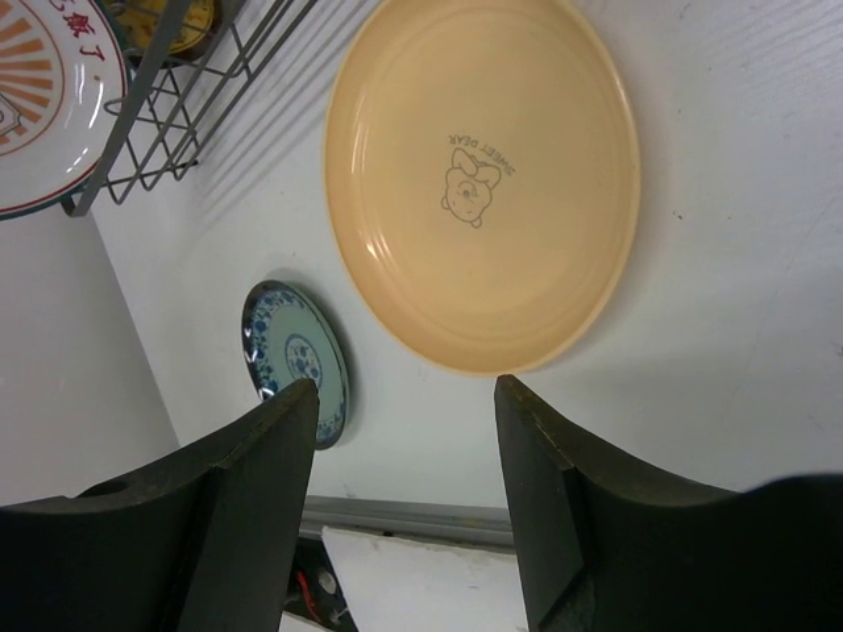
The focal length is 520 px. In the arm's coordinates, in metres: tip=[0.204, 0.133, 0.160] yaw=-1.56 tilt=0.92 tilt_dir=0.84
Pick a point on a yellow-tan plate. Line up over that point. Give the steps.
Yellow-tan plate: pixel (484, 174)
Going straight down, the gripper lands at: (598, 303)
Offset right in the image ≈ -0.075 m
Offset up in the image ≈ 0.054 m
Image right, in the arm's axes = (cos(yaw), sin(yaw)) = (cos(-1.56), sin(-1.56)) = (0.011, -1.000)
Image up, in the arm's axes = (-sin(yaw), cos(yaw)) = (1.000, 0.011)
Move = offset right · image right + offset up · image up = -0.075 · (0.011, -1.000) + 0.054 · (1.000, 0.011) = (0.053, 0.076) m
Goal = tip + move = (0.204, 0.133) + (0.053, 0.076) = (0.257, 0.209) m
Distance to move = √(0.053² + 0.076²) = 0.093 m
Lined up before the move (within 0.02 m)? 0.093 ≥ 0.02, so no
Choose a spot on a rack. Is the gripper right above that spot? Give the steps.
Rack: pixel (182, 99)
Going straight down, the gripper lands at: (598, 303)
Offset right in the image ≈ -0.350 m
Offset up in the image ≈ 0.111 m
Image right, in the arm's axes = (cos(yaw), sin(yaw)) = (cos(-1.56), sin(-1.56)) = (0.011, -1.000)
Image up, in the arm's axes = (-sin(yaw), cos(yaw)) = (1.000, 0.011)
Move = offset right · image right + offset up · image up = -0.350 · (0.011, -1.000) + 0.111 · (1.000, 0.011) = (0.107, 0.351) m
Goal = tip + move = (0.204, 0.133) + (0.107, 0.351) = (0.311, 0.484) m
Distance to move = √(0.107² + 0.351²) = 0.367 m
Lined up (within 0.02 m)? 0.367 ≥ 0.02, so no
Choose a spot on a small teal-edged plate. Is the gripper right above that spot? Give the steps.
Small teal-edged plate: pixel (291, 345)
Going straight down, the gripper lands at: (598, 303)
Offset right in the image ≈ -0.282 m
Offset up in the image ≈ -0.093 m
Image right, in the arm's axes = (cos(yaw), sin(yaw)) = (cos(-1.56), sin(-1.56)) = (0.011, -1.000)
Image up, in the arm's axes = (-sin(yaw), cos(yaw)) = (1.000, 0.011)
Move = offset right · image right + offset up · image up = -0.282 · (0.011, -1.000) + (-0.093) · (1.000, 0.011) = (-0.096, 0.281) m
Goal = tip + move = (0.204, 0.133) + (-0.096, 0.281) = (0.108, 0.414) m
Distance to move = √((-0.096)² + 0.281²) = 0.297 m
Lined up (within 0.02 m)? 0.297 ≥ 0.02, so no
